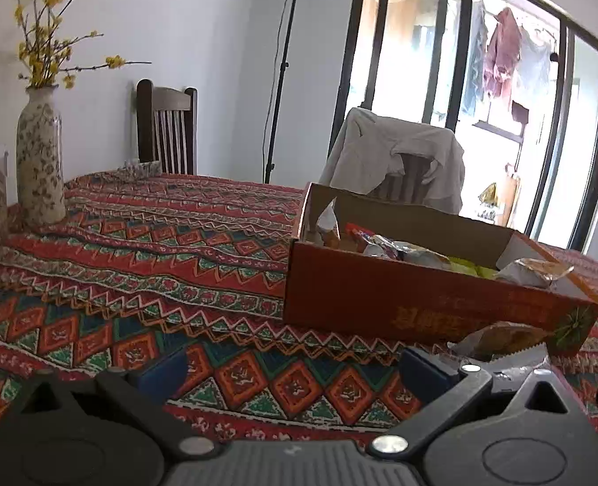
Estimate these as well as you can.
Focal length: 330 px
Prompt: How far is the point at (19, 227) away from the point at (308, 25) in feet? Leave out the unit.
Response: 6.1

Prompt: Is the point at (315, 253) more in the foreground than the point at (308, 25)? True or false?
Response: true

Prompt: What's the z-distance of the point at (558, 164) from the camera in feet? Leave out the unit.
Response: 6.3

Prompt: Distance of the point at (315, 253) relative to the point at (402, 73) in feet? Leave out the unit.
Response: 6.9

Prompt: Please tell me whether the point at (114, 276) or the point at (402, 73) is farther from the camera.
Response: point at (402, 73)

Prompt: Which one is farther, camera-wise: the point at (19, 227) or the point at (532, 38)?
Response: point at (532, 38)

